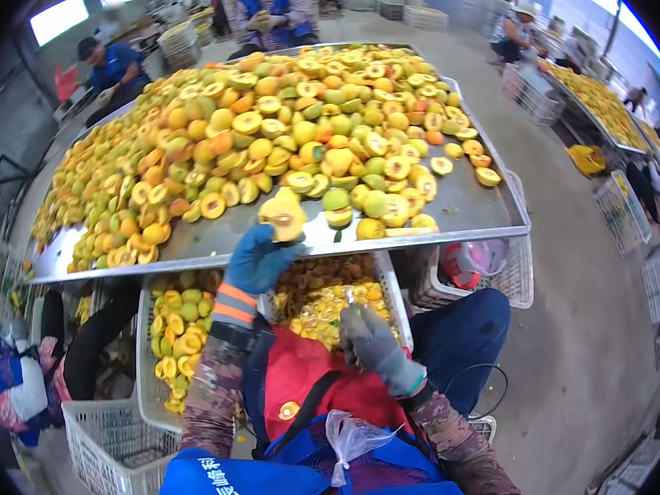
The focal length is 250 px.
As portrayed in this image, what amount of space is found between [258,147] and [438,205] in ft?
1.488

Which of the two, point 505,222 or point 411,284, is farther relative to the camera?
point 411,284

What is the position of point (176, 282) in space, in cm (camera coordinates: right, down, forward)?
(-49.5, 11.0, 70.4)

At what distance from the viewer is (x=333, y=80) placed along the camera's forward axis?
66.3cm

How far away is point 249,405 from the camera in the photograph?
1.419ft

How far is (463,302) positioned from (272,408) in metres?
0.431

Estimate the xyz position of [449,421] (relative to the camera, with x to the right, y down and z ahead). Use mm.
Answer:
(169, 242, 264)

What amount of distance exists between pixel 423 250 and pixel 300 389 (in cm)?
47.2

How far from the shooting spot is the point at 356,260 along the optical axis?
813 millimetres

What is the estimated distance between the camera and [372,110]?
628 mm

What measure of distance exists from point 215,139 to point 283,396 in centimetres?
56.4

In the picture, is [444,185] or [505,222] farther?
[444,185]

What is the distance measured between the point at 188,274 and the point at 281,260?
1.598 feet

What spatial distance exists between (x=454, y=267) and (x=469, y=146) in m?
0.403

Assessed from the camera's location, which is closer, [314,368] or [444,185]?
[314,368]

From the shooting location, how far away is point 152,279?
698mm

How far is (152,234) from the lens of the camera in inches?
20.54

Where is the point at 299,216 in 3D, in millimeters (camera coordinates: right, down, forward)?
(-45, -45, 368)

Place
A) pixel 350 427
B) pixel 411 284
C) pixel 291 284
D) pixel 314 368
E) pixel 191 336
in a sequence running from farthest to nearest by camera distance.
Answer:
1. pixel 411 284
2. pixel 291 284
3. pixel 191 336
4. pixel 314 368
5. pixel 350 427

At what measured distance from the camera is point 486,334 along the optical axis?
375 mm

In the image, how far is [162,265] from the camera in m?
0.507

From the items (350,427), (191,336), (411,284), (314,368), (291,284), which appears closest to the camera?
(350,427)

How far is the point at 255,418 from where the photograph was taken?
419 millimetres
